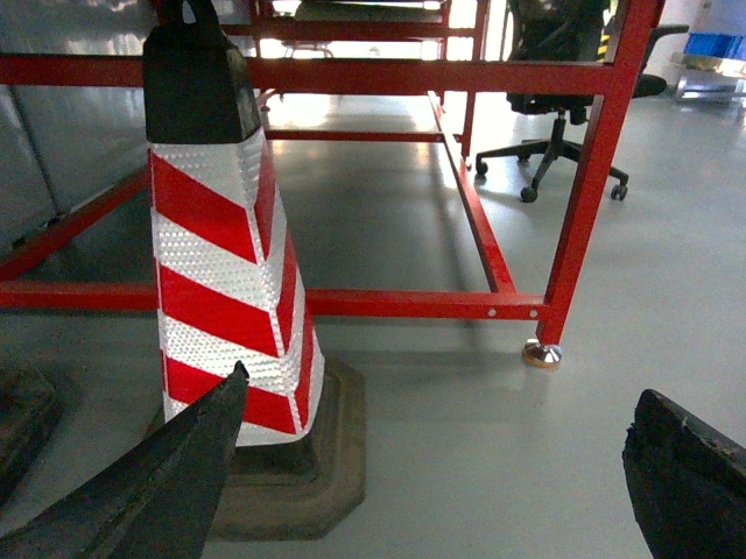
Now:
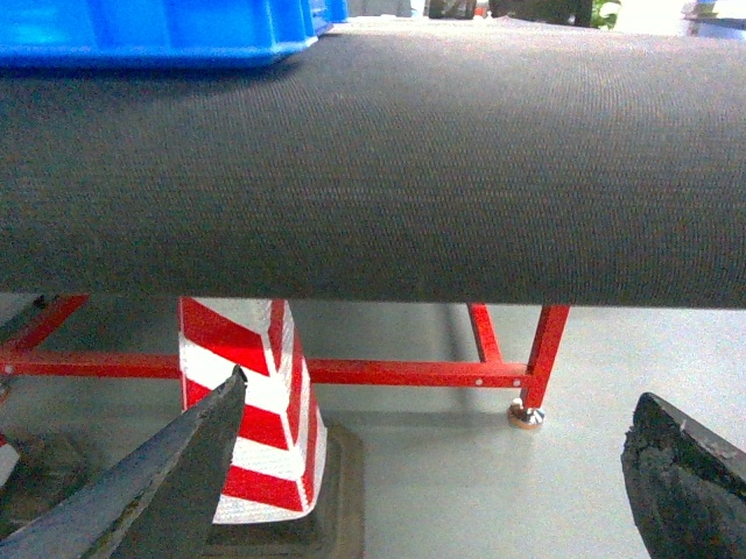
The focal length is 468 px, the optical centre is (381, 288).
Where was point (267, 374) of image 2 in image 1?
[254, 260]
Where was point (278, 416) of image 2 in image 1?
[266, 314]
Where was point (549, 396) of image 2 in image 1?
[568, 333]
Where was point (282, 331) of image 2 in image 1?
[273, 218]
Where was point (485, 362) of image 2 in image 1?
[498, 293]
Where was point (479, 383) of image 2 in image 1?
[492, 314]
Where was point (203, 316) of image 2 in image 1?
[179, 185]
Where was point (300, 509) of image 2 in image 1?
[292, 431]
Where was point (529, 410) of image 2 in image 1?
[546, 347]
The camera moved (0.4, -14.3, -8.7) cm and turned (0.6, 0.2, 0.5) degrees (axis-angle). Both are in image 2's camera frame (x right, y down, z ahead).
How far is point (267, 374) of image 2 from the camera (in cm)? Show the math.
Same point in image 1: (254, 260)
Lens distortion: small
Without the rotation = (254, 260) rotated by (-0.6, -0.2, -0.5) degrees = (252, 266)
Shift in y = 266 - 374 = -108 px
Pixels from centre = 266 - 288 = -22 px
Depth = (focal length · move down - pixels from centre · move ahead) / shift = (468 · (-14.3) - (-22) · (-8.7)) / (-108) = (-6692.4 - 191.4) / (-108) = -6883.8 / (-108) = 63.7 cm
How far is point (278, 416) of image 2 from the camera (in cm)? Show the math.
Same point in image 1: (266, 314)
Lens distortion: small
Without the rotation = (266, 314) rotated by (-0.6, -0.2, -0.5) degrees = (264, 320)
Shift in y = 320 - 416 = -96 px
Pixels from centre = 320 - 288 = 32 px
Depth = (focal length · move down - pixels from centre · move ahead) / shift = (468 · (-14.3) - 32 · (-8.7)) / (-96) = (-6692.4 - (-278.4)) / (-96) = -6414 / (-96) = 66.8 cm
